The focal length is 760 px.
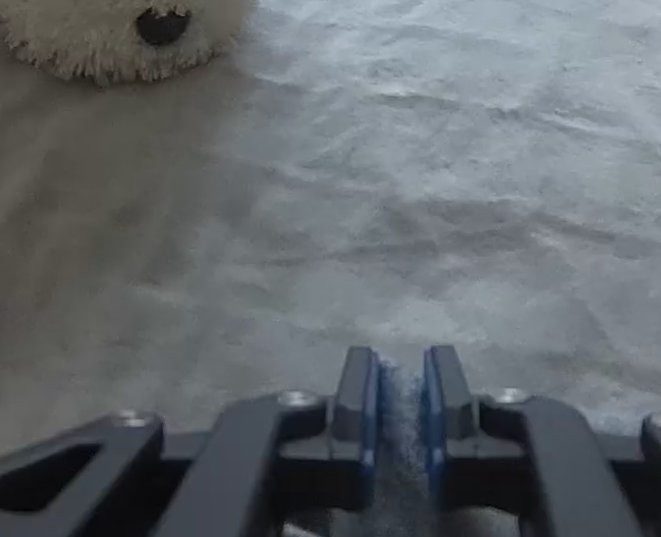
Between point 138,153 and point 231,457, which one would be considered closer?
point 231,457

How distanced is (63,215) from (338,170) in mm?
96

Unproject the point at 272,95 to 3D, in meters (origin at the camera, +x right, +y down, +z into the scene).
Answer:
(-0.023, -0.067, 0.291)

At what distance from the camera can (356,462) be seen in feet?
0.33

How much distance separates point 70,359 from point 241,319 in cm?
4.9

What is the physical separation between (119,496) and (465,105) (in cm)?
25.6

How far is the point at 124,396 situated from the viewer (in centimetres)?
18.7

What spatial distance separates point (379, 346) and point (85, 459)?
0.13m

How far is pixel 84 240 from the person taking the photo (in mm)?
220

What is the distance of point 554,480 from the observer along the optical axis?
82 millimetres

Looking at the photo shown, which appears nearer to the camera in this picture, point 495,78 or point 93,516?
point 93,516

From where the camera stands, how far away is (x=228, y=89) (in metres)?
0.29

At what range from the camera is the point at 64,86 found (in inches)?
10.63

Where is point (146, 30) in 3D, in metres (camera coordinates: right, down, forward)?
(-0.071, -0.088, 0.271)

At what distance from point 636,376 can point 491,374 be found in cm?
4.9

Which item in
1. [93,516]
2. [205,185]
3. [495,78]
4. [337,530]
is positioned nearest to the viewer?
[93,516]

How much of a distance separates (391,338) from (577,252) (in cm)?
8.2

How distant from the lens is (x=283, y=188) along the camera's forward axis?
0.835ft

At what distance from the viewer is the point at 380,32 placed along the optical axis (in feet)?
1.12

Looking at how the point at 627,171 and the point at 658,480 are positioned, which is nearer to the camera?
the point at 658,480

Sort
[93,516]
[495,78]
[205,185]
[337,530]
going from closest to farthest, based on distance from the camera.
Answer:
[93,516], [337,530], [205,185], [495,78]

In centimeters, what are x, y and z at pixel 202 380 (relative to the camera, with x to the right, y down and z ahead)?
(-3.3, 2.9, 19.6)

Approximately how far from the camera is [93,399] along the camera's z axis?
7.27 inches
